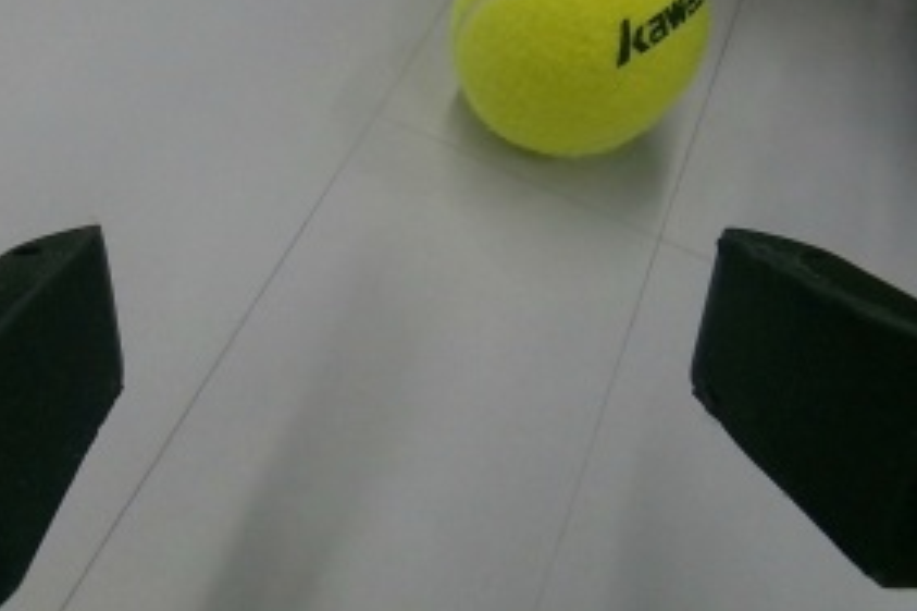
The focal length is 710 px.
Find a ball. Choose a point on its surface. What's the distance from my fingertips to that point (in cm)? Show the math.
Where the fingertips would meet: at (393, 296), depth: about 10.8 cm
Ball: at (582, 37), depth: about 16.5 cm
Forward = object depth - fingertip depth = 16.5 - 10.8 = 5.7 cm
Right of the fingertips: about 4.7 cm
Down from the fingertips: about -6.3 cm
Straight-line distance = sqrt(forward^2 + right^2 + down^2) = sqrt(5.7^2 + 4.7^2 + (-6.3)^2) = 9.7 cm
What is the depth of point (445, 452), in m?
0.17
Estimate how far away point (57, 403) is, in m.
0.08
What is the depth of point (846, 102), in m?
0.24
